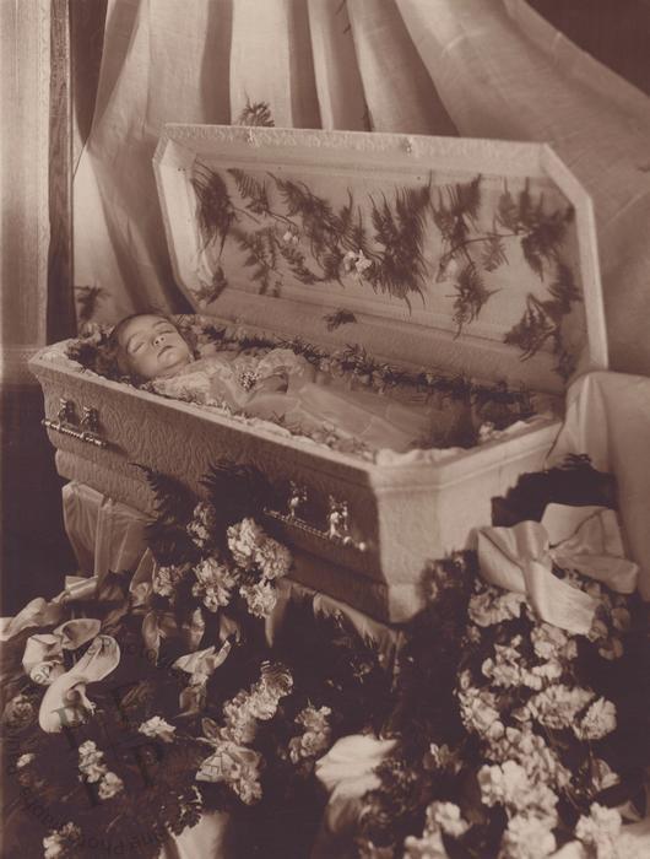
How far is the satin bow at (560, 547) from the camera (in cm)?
174.5
